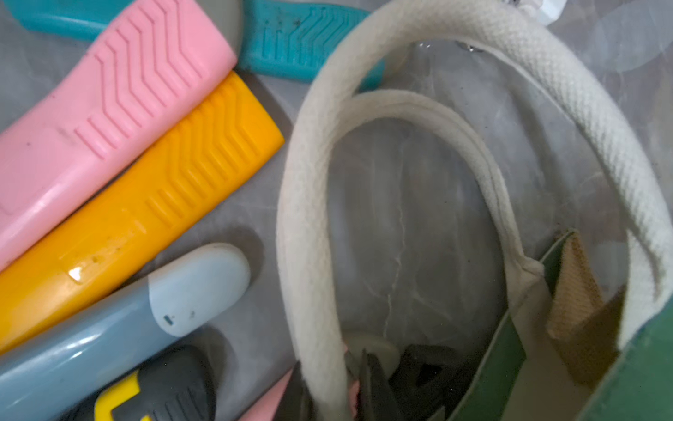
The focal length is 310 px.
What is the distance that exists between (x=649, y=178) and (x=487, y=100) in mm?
111

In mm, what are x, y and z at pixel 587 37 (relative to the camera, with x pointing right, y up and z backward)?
(178, 115, -222)

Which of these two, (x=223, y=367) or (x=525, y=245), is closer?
(x=223, y=367)

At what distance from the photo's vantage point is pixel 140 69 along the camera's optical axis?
9.8 centimetres

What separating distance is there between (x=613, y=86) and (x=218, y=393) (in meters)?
0.316

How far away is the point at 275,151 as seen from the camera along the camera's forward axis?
125mm

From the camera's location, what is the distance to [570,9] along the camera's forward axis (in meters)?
0.215

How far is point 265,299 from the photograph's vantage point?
0.137 metres

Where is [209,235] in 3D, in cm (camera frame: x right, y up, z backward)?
(-5.3, -1.0, -12.8)

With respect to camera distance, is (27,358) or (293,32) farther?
(293,32)

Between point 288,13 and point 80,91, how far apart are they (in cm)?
8.0

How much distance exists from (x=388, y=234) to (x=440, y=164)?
48mm

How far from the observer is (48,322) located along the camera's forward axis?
0.100 meters

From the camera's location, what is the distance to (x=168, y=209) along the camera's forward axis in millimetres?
110

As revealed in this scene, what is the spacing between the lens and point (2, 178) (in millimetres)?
91

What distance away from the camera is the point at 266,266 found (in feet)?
0.450

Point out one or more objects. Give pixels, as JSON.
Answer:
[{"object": "white rope handle", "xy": [308, 210]}]

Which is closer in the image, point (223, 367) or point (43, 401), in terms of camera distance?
point (43, 401)
